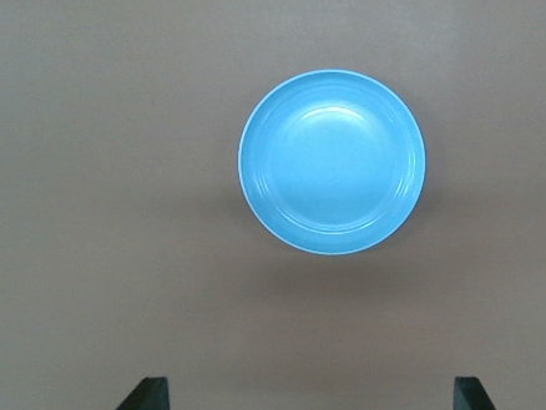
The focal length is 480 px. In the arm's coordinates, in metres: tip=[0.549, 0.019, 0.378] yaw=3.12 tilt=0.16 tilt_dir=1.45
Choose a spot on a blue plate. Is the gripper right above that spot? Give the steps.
Blue plate: at (332, 148)
Spot straight below the gripper: (338, 177)
Offset right in the image ≈ -0.007 m
Offset up in the image ≈ 0.032 m
Image right, in the arm's axes = (cos(yaw), sin(yaw)) = (cos(3.12), sin(3.12)) = (-1.000, 0.022)
Image up, in the arm's axes = (-sin(yaw), cos(yaw)) = (-0.022, -1.000)
Move = offset right × image right + offset up × image up = -0.007 × (-1.000, 0.022) + 0.032 × (-0.022, -1.000) = (0.006, -0.032) m
Goal = tip + move = (0.549, 0.019) + (0.006, -0.032) = (0.555, -0.013) m
Length of the move = √(0.006² + (-0.032)²) = 0.033 m
Lined up (within 0.02 m)? 0.033 ≥ 0.02, so no
